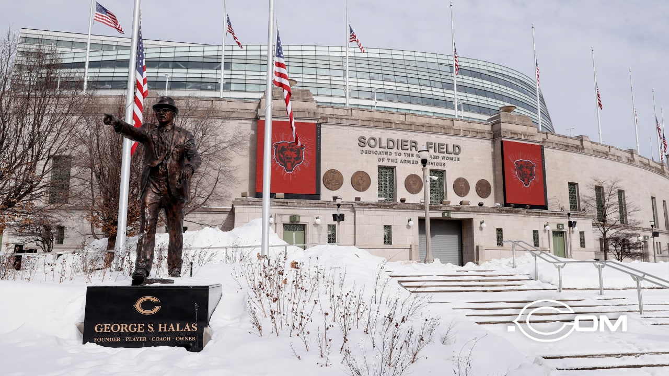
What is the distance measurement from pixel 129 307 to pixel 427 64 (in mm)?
64022

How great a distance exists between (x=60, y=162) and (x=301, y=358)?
16838 millimetres

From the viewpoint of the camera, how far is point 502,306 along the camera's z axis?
34.7 feet

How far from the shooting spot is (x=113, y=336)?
19.6 feet

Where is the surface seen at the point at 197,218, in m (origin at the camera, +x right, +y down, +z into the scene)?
(-8.46, 1.86, 27.56)

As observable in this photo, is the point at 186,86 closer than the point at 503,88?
Yes

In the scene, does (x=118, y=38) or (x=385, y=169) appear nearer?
(x=385, y=169)

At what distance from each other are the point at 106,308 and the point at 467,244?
27.4 m

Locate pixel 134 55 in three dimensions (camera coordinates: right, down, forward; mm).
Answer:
(-6371, -4239, 14188)

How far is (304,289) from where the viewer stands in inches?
342

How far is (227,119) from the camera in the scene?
99.1 ft

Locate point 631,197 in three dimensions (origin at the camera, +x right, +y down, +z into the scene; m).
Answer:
(29.07, 0.95, 43.56)

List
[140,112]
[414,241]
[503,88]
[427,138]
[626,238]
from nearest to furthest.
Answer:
[140,112]
[414,241]
[427,138]
[626,238]
[503,88]

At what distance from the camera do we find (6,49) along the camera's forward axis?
589 inches

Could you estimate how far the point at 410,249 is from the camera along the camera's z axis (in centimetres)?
2795

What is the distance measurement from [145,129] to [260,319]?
11.6 ft

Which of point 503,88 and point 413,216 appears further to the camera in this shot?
point 503,88

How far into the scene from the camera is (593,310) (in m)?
10.5

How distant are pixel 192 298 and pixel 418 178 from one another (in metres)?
27.9

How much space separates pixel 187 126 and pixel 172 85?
98.5ft

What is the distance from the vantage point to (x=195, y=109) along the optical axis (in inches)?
1022

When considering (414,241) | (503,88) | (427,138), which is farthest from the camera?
(503,88)

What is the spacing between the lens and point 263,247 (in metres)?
12.5
